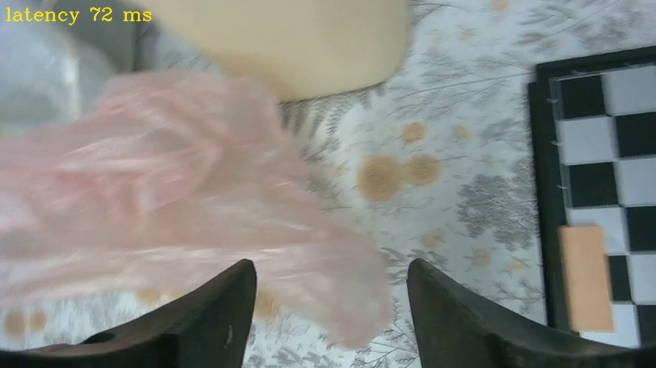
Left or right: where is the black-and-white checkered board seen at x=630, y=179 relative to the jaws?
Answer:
right
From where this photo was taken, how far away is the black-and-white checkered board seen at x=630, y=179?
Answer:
approximately 0.29 meters
